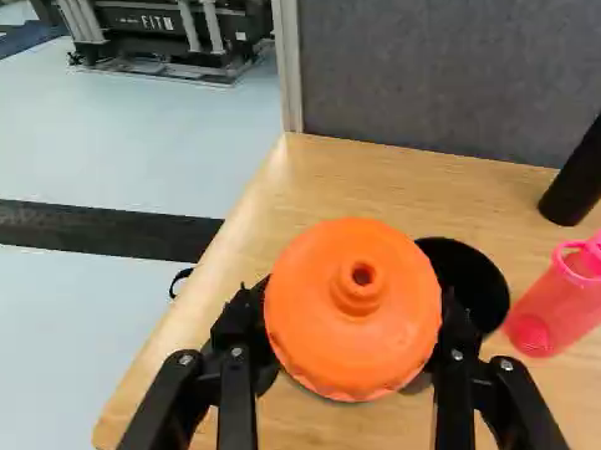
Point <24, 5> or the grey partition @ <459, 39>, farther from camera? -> Point <24, 5>
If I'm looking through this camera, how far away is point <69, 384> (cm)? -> About 104.8 centimeters
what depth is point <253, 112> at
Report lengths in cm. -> About 227.4 centimeters
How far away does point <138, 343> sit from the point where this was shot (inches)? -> About 44.1 inches
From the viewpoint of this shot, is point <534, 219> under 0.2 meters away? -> No
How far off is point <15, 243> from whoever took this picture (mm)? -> About 1491 millimeters
